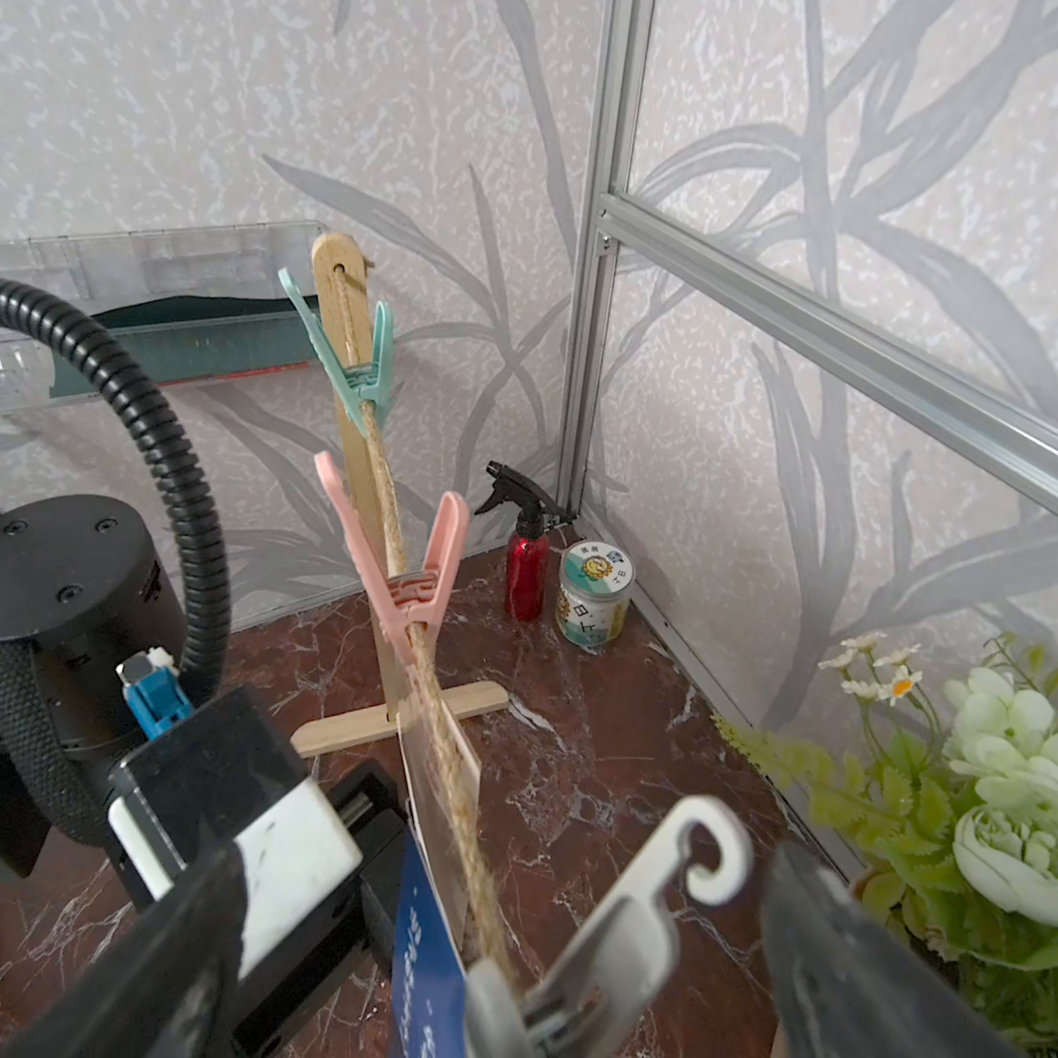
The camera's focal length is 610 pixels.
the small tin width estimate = 8 cm
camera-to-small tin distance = 68 cm
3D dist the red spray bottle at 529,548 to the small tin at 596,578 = 8 cm
